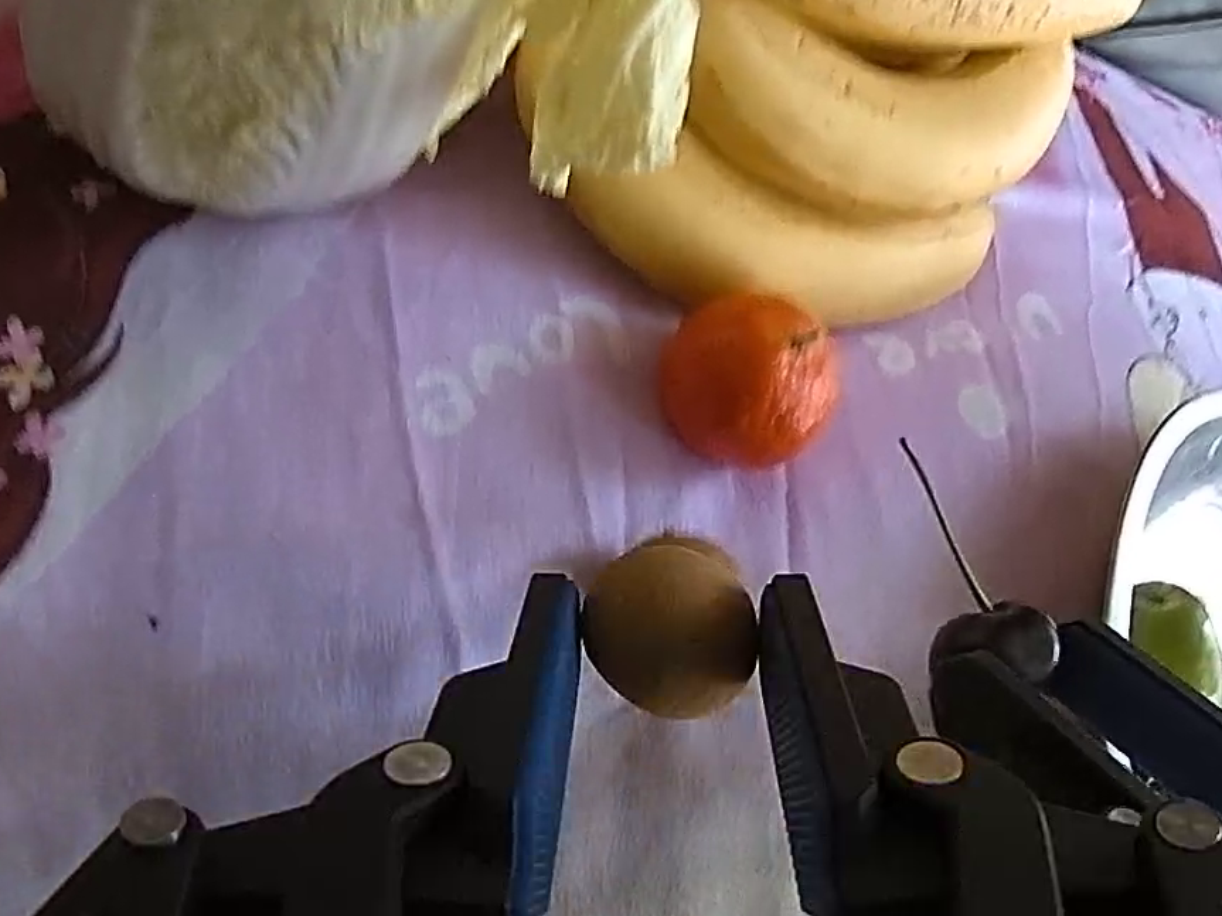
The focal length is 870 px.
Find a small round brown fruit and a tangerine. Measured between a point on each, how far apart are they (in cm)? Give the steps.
Small round brown fruit: pixel (667, 609), depth ≈ 11.6 cm
Tangerine: pixel (746, 373), depth ≈ 18.3 cm
Offset across the image ≈ 3.7 cm
Depth offset = 18.3 - 11.6 = 6.7 cm
Distance = √(offset across the image² + depth offset²) = √(3.7² + 6.7²) = 7.7 cm
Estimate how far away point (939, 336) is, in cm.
25.4
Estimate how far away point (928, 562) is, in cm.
21.0
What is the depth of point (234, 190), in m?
0.163
